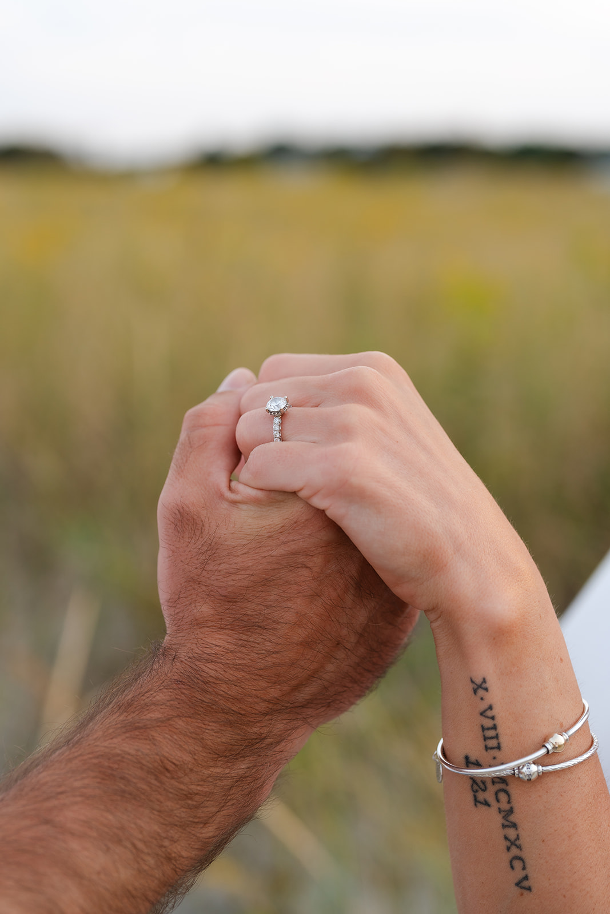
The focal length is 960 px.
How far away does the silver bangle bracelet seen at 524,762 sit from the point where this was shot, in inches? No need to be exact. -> About 14 in
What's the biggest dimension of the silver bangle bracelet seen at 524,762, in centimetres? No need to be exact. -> About 6 cm
